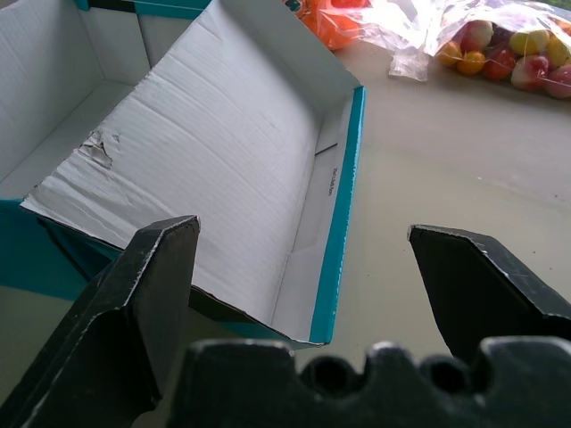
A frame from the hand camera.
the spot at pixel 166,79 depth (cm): 20
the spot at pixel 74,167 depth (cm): 14
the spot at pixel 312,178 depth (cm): 27
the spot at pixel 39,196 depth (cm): 13
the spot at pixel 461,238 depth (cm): 8
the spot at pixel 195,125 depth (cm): 20
